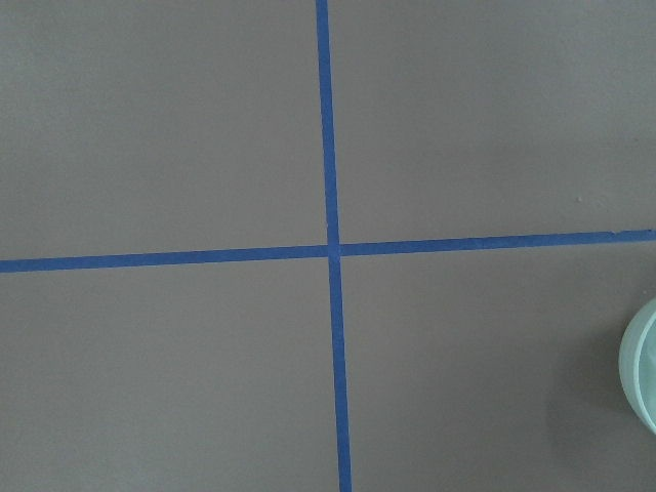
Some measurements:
Where along the depth axis is the spot at pixel (449,96), counting from the camera? Answer in a sentence. It's about 0.395 m away.
If I drew a straight line from the spot at pixel (75,443) to the spot at pixel (155,314), how long would it be? Answer in a sentence. I get 0.123 m.
Looking at this photo, what's the depth of the spot at pixel (75,443)? Tell me briefly. About 0.387 m from the camera.
